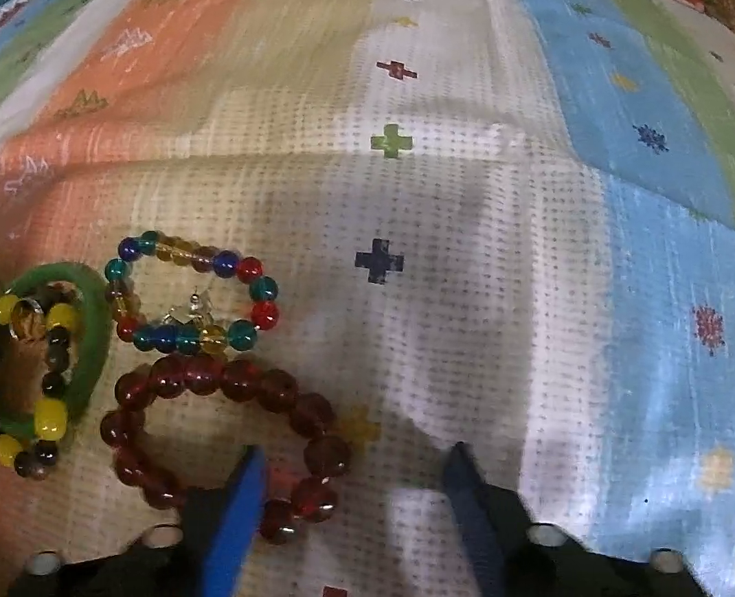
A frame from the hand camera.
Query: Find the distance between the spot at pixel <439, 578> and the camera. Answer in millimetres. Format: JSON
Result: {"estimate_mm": 98}
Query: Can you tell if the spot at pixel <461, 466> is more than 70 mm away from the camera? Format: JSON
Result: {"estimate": true}
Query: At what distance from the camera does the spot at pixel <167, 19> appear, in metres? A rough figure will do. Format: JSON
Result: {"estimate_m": 0.23}
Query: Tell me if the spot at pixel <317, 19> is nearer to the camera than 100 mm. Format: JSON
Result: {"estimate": false}
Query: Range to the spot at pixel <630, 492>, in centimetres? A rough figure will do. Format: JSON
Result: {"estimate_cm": 11}
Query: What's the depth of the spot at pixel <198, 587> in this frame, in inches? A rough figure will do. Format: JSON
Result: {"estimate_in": 2}
